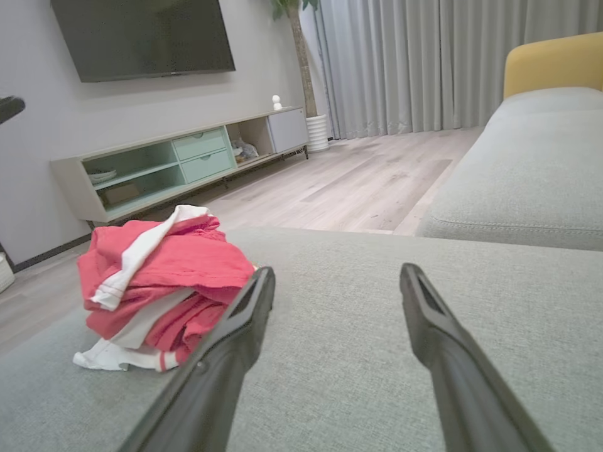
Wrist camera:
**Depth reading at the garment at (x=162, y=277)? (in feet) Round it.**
Approx. 1 ft

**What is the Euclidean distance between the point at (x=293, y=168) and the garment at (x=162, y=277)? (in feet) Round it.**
Approx. 9 ft

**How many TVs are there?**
One

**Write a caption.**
A gripper reaches over a gray sofa with a crumpled red and white garment on it.

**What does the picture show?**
A living room seen past two gripper fingers, with a red and white garment on a gray cushioned surface, a wall-mounted TV, a low cabinet, a potted plant and gray curtains.

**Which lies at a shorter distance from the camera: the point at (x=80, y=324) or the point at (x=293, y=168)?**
The point at (x=80, y=324)

